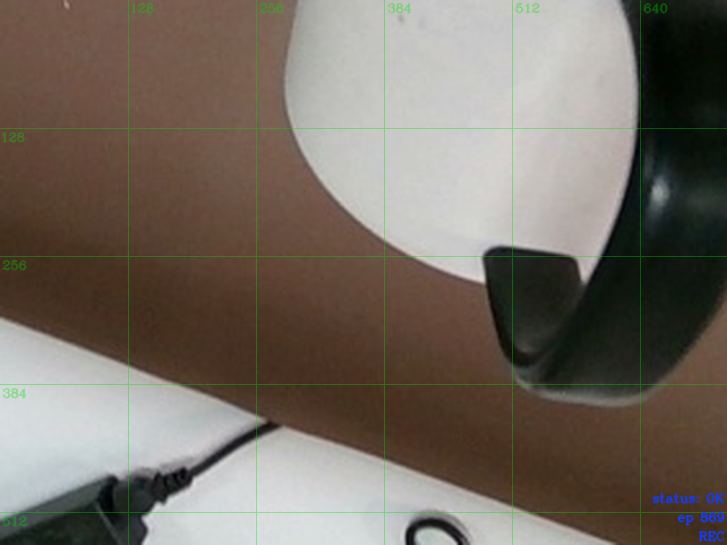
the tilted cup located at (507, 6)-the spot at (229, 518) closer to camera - the tilted cup located at (507, 6)
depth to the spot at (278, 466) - 607 millimeters
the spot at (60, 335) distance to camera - 580 millimeters
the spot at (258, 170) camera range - 522 millimeters
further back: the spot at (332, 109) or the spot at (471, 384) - the spot at (471, 384)
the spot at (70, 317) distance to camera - 575 millimeters
